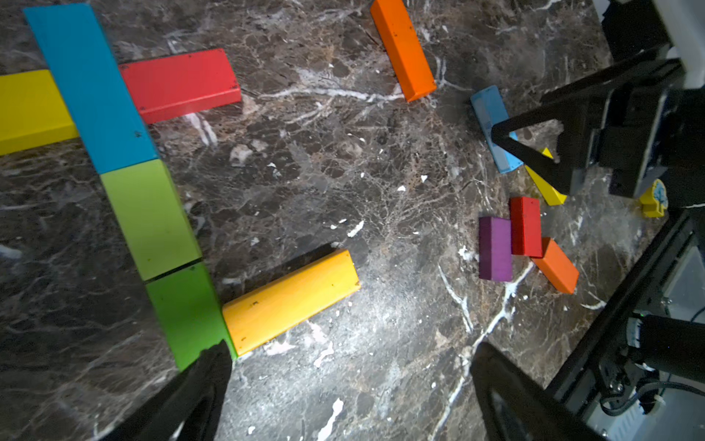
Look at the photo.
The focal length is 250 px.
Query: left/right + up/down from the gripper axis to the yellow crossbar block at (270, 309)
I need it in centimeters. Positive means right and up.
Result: -4.9, -3.6
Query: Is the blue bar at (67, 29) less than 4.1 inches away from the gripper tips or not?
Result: no
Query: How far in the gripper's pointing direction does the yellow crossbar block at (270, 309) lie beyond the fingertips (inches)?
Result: 2.1
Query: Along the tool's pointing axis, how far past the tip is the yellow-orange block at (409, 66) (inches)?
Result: 7.7
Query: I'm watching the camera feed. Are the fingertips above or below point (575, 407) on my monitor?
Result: above
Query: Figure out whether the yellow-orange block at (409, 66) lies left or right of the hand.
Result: right
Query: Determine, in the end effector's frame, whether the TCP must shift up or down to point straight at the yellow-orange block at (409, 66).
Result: up
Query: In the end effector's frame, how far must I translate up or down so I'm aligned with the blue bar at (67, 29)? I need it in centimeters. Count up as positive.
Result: 11.1
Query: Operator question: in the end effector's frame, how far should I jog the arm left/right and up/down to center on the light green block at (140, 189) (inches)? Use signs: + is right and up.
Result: -4.6, 1.4
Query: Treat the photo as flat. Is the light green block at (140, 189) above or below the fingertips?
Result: above
